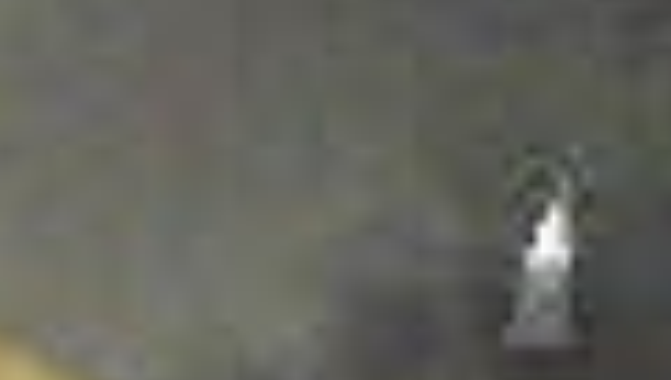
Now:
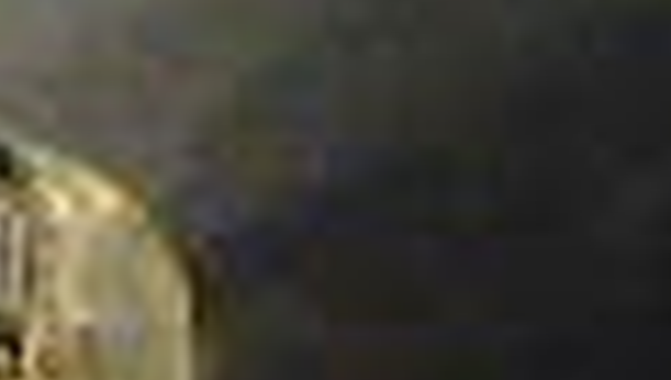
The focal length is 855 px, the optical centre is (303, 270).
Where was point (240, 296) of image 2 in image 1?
out of view
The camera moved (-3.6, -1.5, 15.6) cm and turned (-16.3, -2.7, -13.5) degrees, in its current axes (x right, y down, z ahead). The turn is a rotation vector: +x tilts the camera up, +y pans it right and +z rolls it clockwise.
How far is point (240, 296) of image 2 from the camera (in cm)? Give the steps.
Match in image 1: out of view, so can't triangulate
Depth by eye ≈ 15.3 cm
